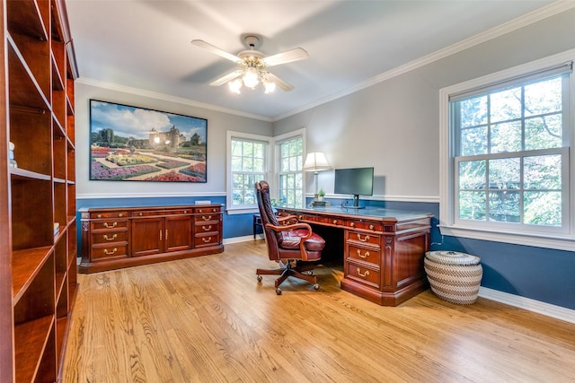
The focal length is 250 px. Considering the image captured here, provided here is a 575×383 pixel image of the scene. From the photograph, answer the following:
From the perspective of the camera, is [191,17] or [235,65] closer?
[191,17]

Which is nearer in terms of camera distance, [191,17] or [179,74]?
[191,17]

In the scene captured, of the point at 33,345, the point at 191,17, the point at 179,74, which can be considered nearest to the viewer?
the point at 33,345

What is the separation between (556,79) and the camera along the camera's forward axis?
6.92ft

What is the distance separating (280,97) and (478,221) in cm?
317

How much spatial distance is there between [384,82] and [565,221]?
2301 millimetres

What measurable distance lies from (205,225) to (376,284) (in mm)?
2695

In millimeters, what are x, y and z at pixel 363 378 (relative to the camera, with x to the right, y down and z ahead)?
(431, 1061, 1404)

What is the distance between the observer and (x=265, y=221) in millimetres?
2562

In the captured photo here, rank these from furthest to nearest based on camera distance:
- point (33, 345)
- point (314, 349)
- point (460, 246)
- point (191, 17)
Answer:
1. point (460, 246)
2. point (191, 17)
3. point (314, 349)
4. point (33, 345)

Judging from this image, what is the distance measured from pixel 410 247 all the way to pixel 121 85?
4342 mm

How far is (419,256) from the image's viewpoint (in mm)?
2604

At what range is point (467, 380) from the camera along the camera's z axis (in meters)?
1.39

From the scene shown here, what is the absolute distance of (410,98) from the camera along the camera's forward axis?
2979 mm

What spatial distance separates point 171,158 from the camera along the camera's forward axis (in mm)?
4047

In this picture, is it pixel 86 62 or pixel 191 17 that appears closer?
pixel 191 17

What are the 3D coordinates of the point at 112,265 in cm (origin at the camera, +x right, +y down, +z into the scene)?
(-224, 96, 317)

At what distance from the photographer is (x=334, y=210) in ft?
9.58

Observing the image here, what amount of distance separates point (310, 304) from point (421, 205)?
171cm

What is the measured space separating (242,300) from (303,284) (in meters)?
0.72

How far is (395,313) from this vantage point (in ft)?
6.99

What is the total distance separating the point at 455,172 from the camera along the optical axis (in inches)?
104

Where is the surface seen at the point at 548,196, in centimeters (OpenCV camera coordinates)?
(225, 5, 213)
